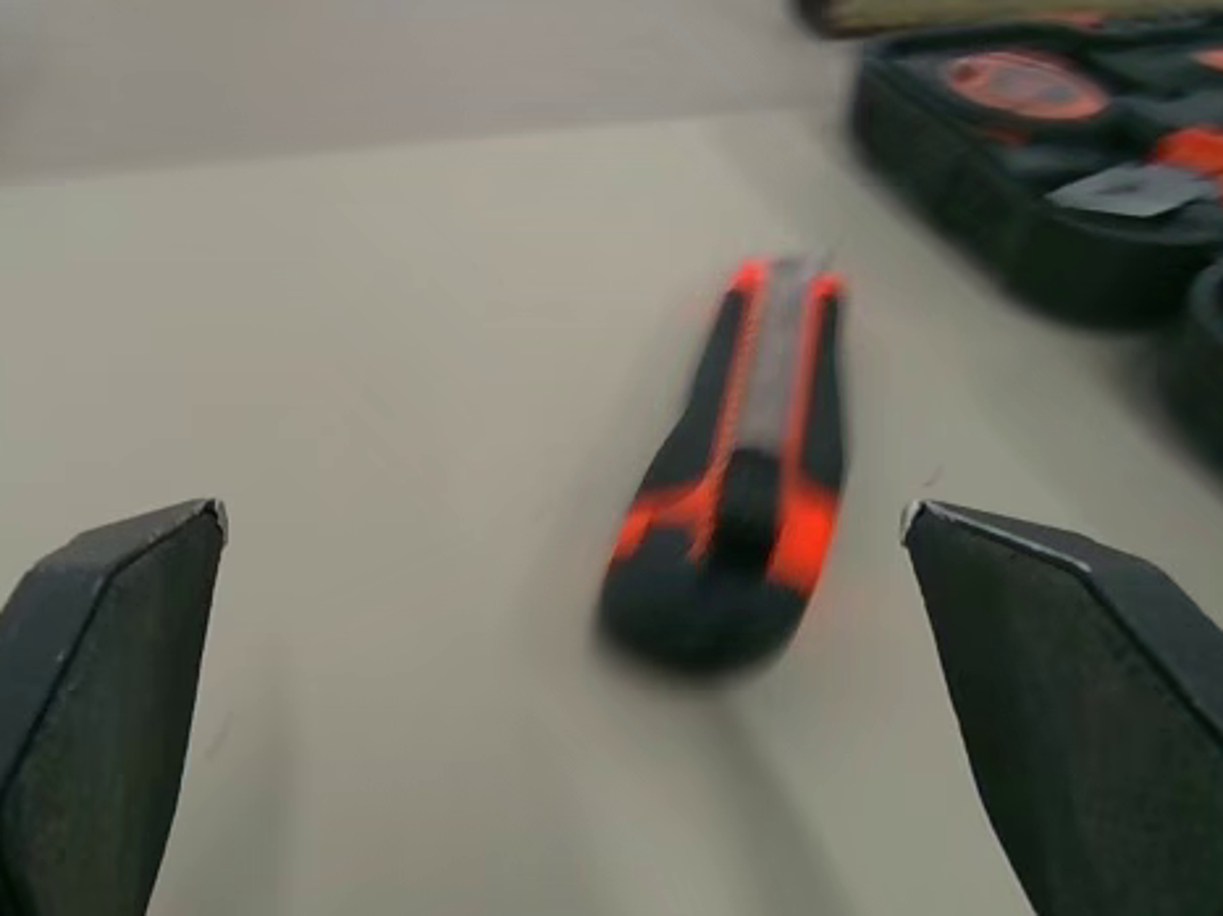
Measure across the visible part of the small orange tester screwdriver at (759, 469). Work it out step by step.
True span ≈ 3.6 cm
Opposite edges: (672, 431), (836, 503)
Span in the image = √((836 - 672)² + (503 - 431)²) = 179 px
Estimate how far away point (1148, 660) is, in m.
0.07
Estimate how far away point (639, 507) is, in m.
0.20
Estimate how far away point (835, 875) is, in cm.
15.5
